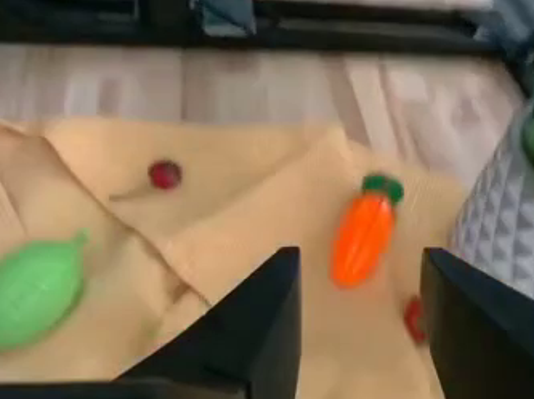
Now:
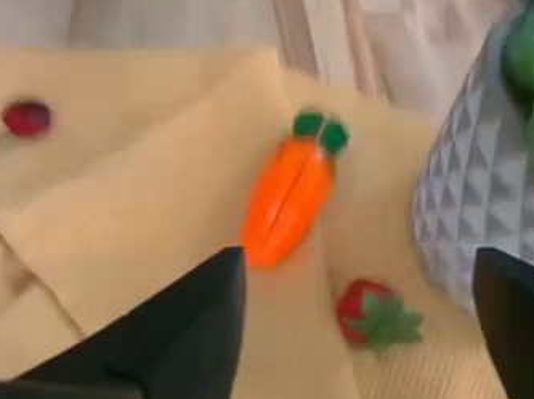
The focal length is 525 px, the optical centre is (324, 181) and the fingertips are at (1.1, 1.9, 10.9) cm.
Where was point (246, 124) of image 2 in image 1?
[326, 181]
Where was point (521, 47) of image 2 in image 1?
out of view
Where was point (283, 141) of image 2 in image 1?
[356, 195]
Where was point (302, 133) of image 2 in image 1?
[370, 189]
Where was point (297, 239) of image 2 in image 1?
[372, 265]
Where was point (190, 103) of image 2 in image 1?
[282, 165]
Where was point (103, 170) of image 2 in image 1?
[227, 213]
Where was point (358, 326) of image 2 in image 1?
[419, 326]
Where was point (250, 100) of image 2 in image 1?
[328, 164]
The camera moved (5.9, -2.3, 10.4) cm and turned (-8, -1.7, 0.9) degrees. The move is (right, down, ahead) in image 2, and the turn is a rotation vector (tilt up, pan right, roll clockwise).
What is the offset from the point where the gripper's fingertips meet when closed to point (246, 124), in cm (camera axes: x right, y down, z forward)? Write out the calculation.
Match in image 1: (326, 181)
Lens distortion: small
Corrected for the turn = (326, 181) rotated by (8, 1.7, -0.9) degrees = (341, 107)
Parallax in x = 341 - 246 = 95 px
Pixels from centre = 341 - 324 = 17 px
Depth = (focal length · move right - pixels from centre · move ahead) / parallax = (525 · 5.9 - 17 · 10.4) / 95 = (3097.5 - 176.8) / 95 = 2920.7 / 95 = 30.7 cm
Right of the camera = (x - centre x) · depth / focal length = (246 - 324) · 30.7 / 525 = -4.6 cm
Down from the camera = (y - centre y) · depth / focal length = (124 - 181) · 30.7 / 525 = -3.3 cm
Offset = (right, down, depth) - fingertips = (-4.6, -3.3, 30.7) - (1.1, 1.9, 10.9) = (-5.7, -5.2, 19.8) cm
Would closing now pinch that exact spot? no
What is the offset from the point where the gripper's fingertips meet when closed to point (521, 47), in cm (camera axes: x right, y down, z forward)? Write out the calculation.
Match in image 1: out of view, so can't triangulate
Estimated depth ≈ 19.1 cm
Right of the camera = (x - centre x) · depth / focal length = (521 - 324) · 19.1 / 525 = 7.2 cm
Down from the camera = (y - centre y) · depth / focal length = (47 - 181) · 19.1 / 525 = -4.9 cm
Offset = (right, down, depth) - fingertips = (7.2, -4.9, 19.1) - (1.1, 1.9, 10.9) = (6.1, -6.8, 8.2) cm
Would closing now pinch that exact spot? no
